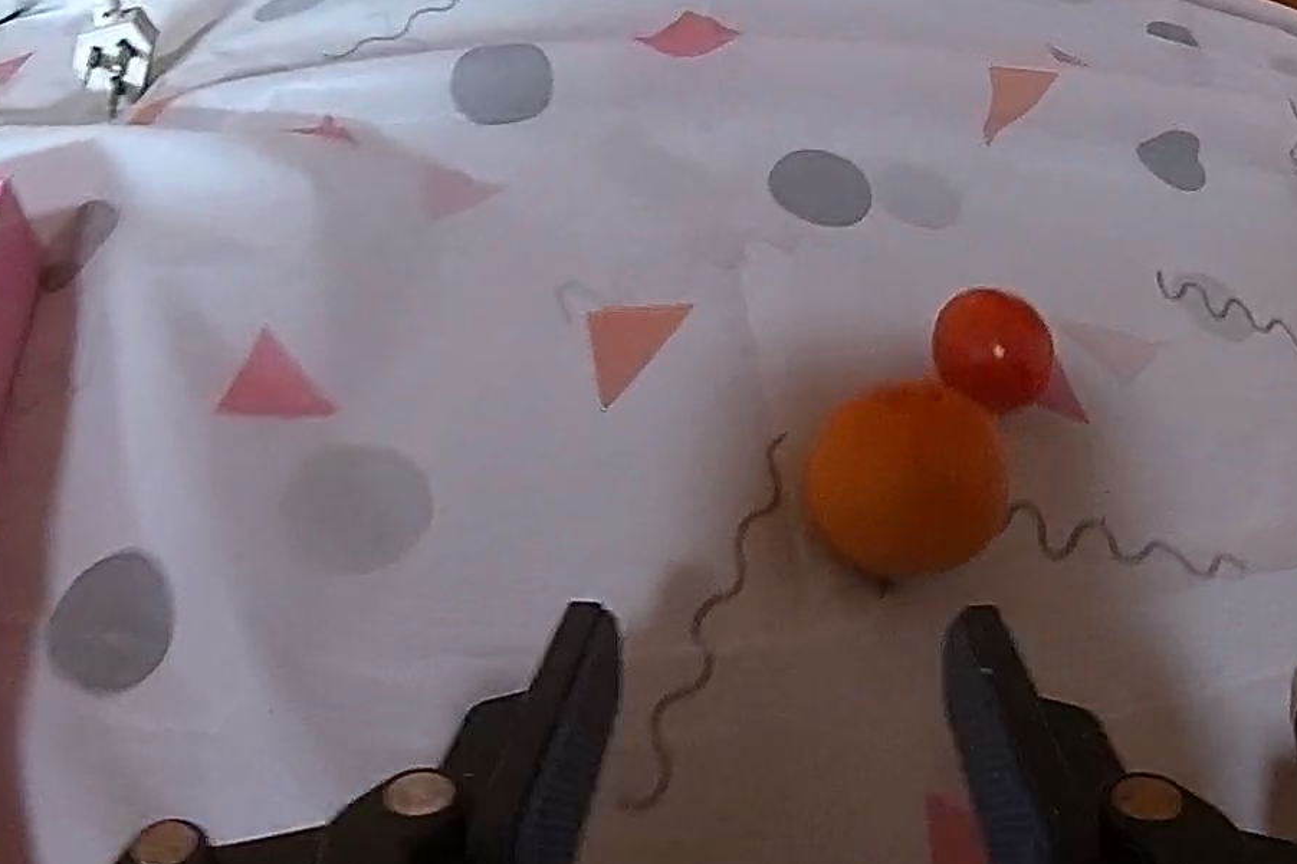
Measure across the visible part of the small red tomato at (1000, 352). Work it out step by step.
Real span ≈ 3.0 cm
Edges: (939, 315), (1049, 381)
Span in the image = √((1049 − 939)² + (381 − 315)²) = 128 px
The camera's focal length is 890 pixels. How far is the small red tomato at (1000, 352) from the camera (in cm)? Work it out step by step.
Distance = focal length × real span ÷ span in the image = 890 × 3.0 ÷ 128 = 20.9 cm
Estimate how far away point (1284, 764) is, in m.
0.150
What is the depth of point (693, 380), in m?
0.196
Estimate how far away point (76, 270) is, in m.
0.176
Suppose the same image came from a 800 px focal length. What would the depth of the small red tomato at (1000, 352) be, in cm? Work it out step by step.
Distance = focal length × real span ÷ span in the image = 800 × 3.0 ÷ 128 = 18.8 cm
